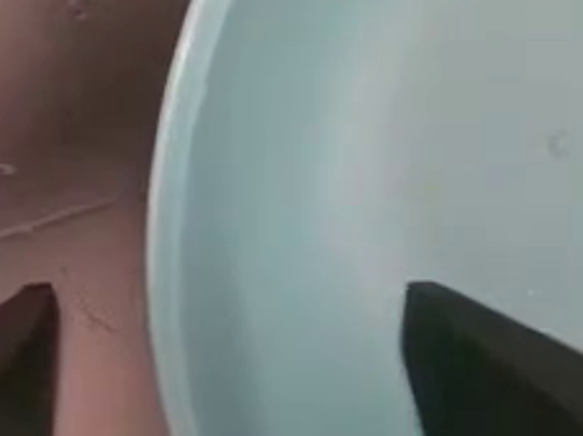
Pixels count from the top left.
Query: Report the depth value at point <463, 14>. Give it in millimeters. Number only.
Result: 147
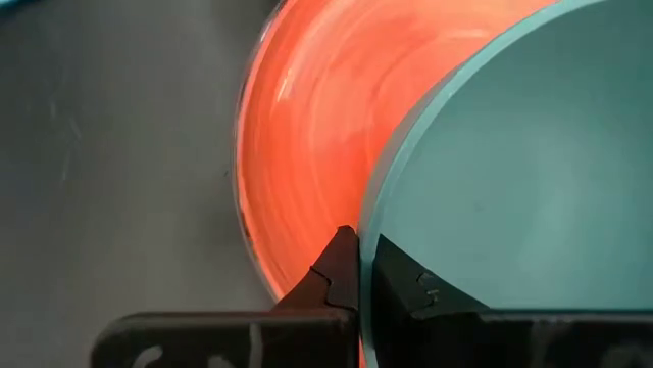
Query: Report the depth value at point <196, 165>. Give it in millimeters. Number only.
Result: 177
